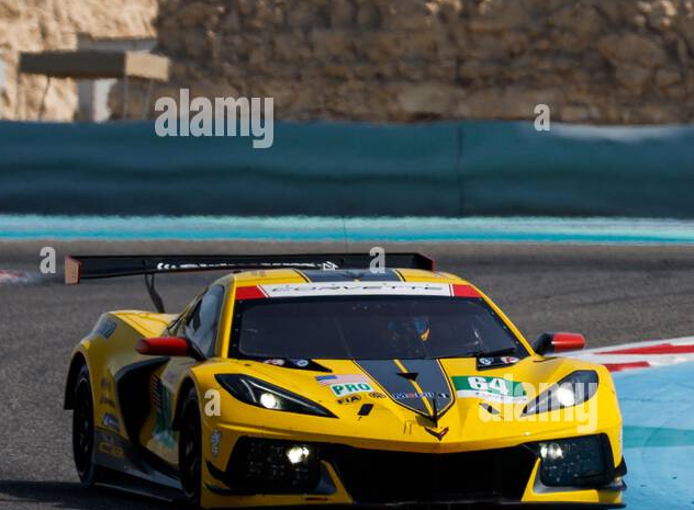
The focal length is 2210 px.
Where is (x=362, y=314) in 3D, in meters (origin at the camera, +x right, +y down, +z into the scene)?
(0.07, 0.28, 10.33)

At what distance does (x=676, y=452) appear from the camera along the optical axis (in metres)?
11.8

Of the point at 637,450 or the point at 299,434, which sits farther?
the point at 637,450

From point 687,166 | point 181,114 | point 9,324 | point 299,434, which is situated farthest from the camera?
point 181,114

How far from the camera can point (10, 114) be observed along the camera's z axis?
66.6 m

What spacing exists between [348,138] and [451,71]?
2782 cm

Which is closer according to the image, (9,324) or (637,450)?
(637,450)

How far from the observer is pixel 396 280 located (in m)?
10.5

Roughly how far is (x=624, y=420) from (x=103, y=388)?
362 cm

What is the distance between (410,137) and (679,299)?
934 cm

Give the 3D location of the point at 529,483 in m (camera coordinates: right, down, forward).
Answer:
(0.75, 0.94, 9.16)

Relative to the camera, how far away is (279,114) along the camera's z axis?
57.1 metres

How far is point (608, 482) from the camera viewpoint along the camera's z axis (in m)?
9.39

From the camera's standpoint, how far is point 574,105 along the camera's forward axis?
180 ft

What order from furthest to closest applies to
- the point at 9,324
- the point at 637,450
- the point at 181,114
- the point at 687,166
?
1. the point at 181,114
2. the point at 687,166
3. the point at 9,324
4. the point at 637,450

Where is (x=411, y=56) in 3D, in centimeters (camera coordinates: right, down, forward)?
(166, -512, 5692)

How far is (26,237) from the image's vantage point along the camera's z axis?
27.8 meters

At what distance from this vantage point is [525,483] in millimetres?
9150

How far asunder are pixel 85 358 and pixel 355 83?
4601 centimetres

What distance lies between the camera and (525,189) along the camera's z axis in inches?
1131

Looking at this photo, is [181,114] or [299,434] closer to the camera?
[299,434]

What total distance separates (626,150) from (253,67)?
2979 cm

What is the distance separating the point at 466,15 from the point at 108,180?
28458 mm
